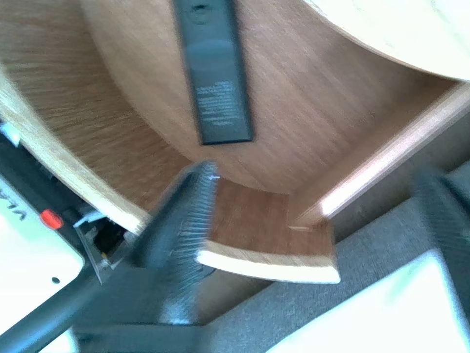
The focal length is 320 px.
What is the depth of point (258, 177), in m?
0.313
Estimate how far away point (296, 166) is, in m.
0.305
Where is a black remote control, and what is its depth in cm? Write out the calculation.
Position in the image: (205, 16)
Endpoints: (188, 74), (243, 65)
Apparent size = √((243 − 188)² + (74 − 65)²) = 56 px
Real size ≈ 4.7 cm
Distance = focal length × real size / apparent size = 320 × 4.7 / 56 = 26.9 cm
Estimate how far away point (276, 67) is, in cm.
27.5
